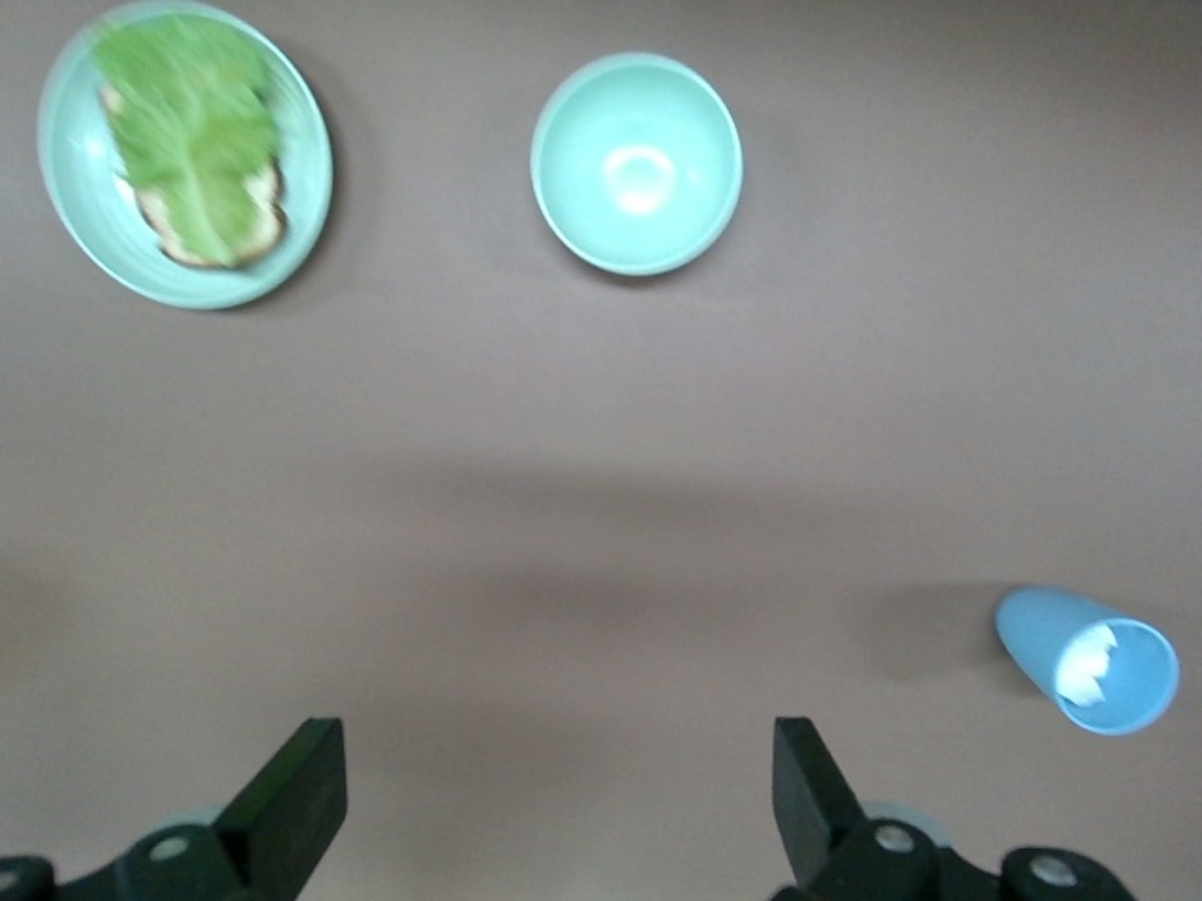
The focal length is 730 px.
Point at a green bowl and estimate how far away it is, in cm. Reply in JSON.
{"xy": [635, 158], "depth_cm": 51.0}
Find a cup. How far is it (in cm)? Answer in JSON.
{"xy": [1099, 661], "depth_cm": 52.5}
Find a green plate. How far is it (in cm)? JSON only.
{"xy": [77, 151], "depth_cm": 51.0}
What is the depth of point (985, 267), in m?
0.525
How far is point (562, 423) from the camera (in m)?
0.549
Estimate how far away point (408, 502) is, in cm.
56.1
